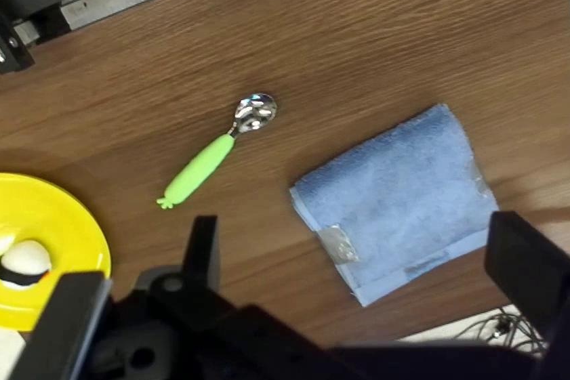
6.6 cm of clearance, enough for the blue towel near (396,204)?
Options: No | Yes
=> No
